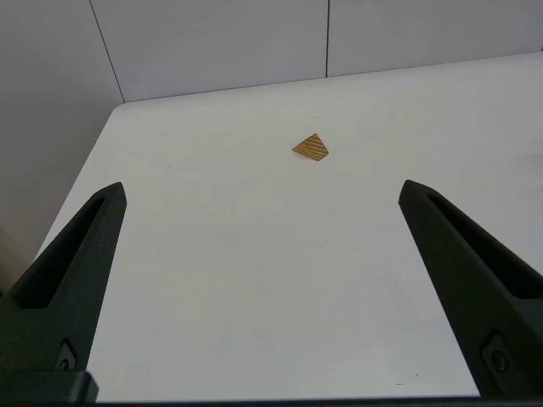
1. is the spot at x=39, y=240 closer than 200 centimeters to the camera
Yes.
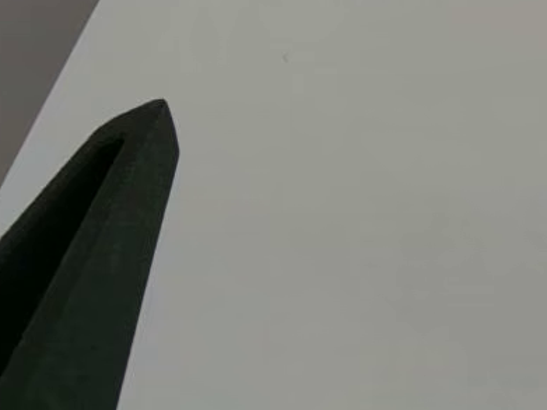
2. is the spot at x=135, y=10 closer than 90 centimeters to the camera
Yes.
